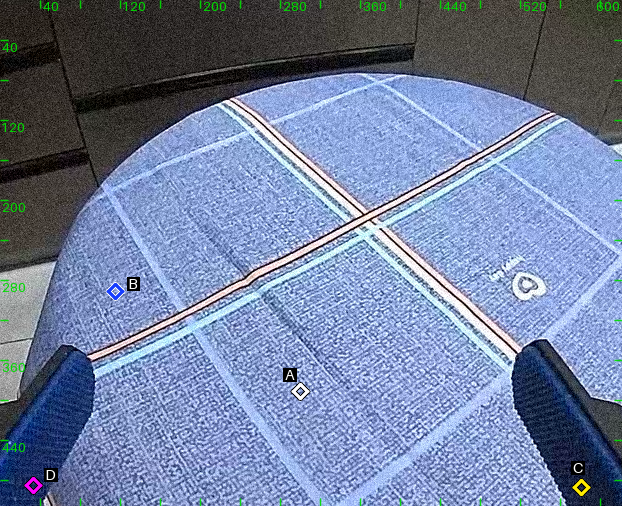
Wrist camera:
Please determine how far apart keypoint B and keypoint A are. Close to 151mm.
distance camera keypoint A Keypoint A sits about 313mm away.
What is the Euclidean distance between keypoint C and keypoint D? Just about 100mm.
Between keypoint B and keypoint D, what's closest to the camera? Keypoint D, by the look of it.
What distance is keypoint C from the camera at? It's roughly 80mm from the lens.
